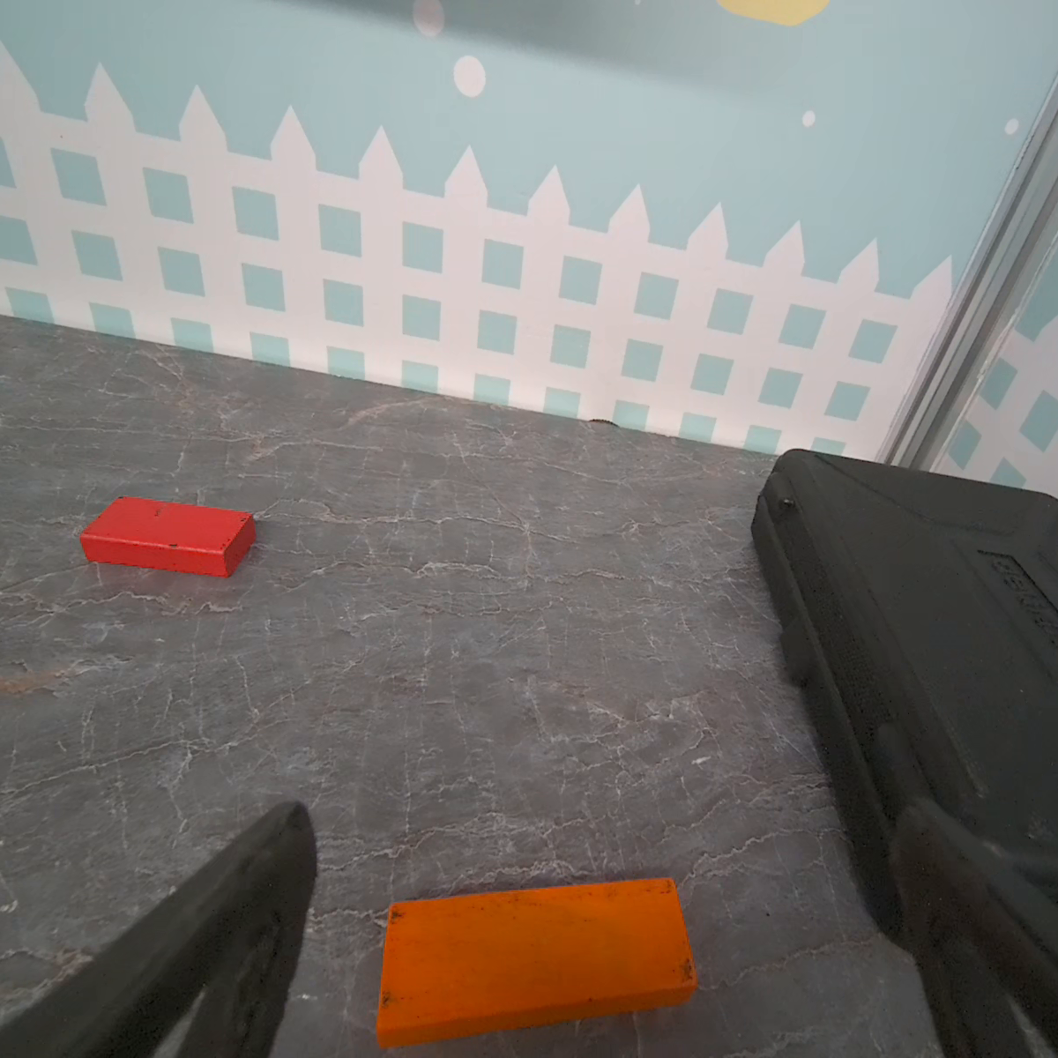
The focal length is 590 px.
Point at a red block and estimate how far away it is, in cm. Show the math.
Pixel: (152, 534)
Opposite edges: (164, 569), (172, 502)
Size in pixels = √((172 − 164)² + (569 − 502)²) = 67 px
Real size ≈ 3.2 cm
Distance from the camera = focal length × real size / size in pixels = 590 × 3.2 / 67 = 28.2 cm
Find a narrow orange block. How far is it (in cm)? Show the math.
Pixel: (533, 957)
Opposite edges: (381, 976), (687, 935)
Size in pixels = √((687 − 381)² + (976 − 935)²) = 309 px
Real size ≈ 8.8 cm
Distance from the camera = focal length × real size / size in pixels = 590 × 8.8 / 309 = 16.8 cm
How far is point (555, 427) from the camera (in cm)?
45.6
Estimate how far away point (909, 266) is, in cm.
48.2
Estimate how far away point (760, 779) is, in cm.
24.6
